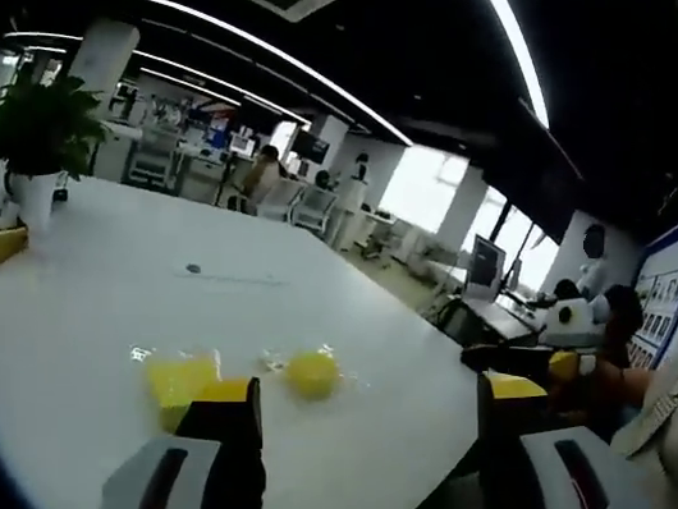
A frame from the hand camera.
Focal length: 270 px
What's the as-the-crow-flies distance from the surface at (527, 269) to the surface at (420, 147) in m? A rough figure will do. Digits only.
3.6
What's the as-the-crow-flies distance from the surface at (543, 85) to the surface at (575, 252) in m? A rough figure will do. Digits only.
3.2
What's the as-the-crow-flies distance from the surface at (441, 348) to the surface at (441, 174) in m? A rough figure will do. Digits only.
5.3
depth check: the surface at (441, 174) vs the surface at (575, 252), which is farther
surface at (441, 174)
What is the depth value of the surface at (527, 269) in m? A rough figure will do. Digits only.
3.9
